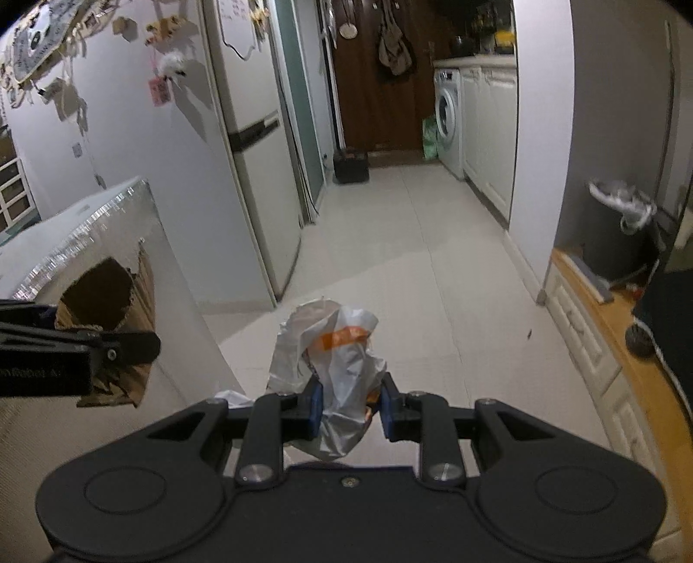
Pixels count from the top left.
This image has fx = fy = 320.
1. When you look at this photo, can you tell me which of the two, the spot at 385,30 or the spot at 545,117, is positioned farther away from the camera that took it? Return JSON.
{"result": "spot at 385,30"}
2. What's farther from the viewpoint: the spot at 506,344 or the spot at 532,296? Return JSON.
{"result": "spot at 532,296"}
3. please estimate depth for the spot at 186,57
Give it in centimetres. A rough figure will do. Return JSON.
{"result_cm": 66}
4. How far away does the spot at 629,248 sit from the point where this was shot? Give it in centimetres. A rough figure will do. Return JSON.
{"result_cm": 70}
